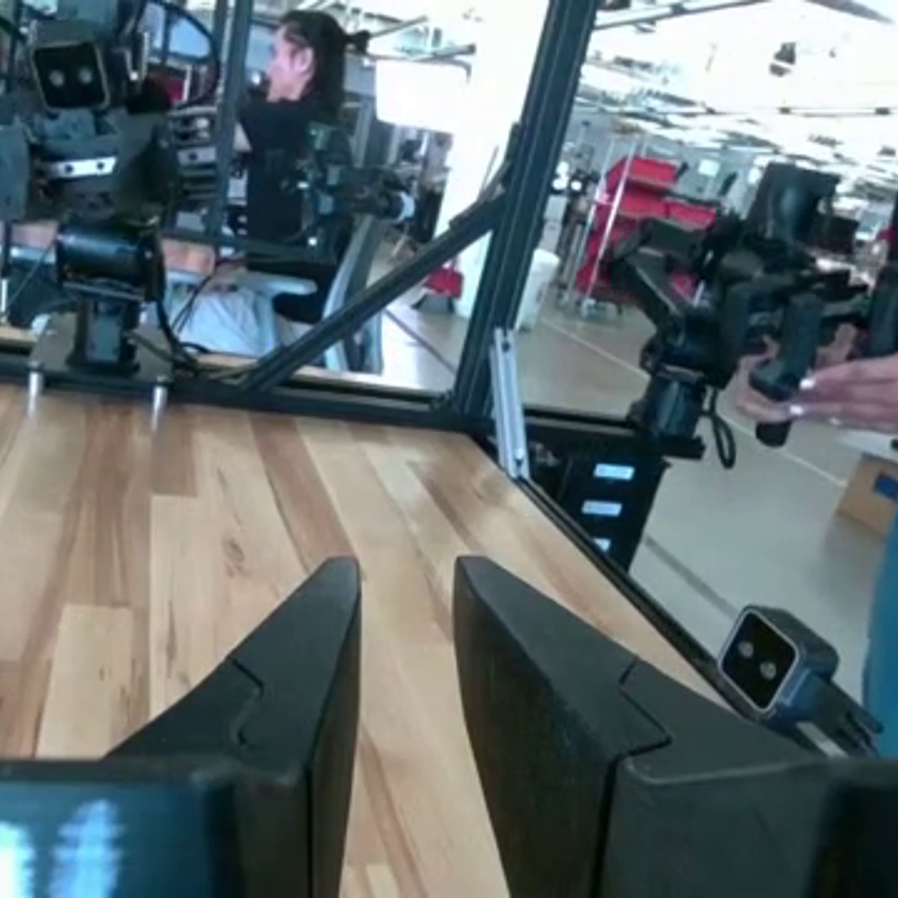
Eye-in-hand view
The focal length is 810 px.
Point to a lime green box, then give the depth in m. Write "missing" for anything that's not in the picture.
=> missing
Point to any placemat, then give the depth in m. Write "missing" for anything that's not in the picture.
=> missing
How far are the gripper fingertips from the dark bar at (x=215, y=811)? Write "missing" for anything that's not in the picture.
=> Approx. 0.076 m.
